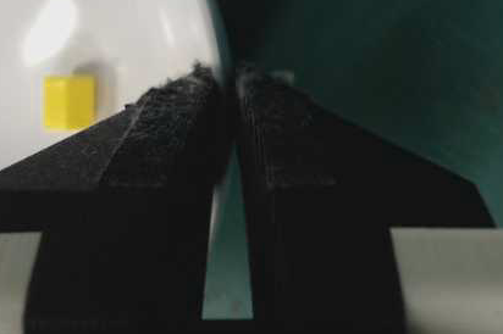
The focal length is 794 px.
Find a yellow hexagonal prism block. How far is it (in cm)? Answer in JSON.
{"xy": [67, 99], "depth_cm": 21.7}
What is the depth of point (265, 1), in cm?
23.3
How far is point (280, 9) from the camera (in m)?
0.23
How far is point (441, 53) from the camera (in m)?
0.21
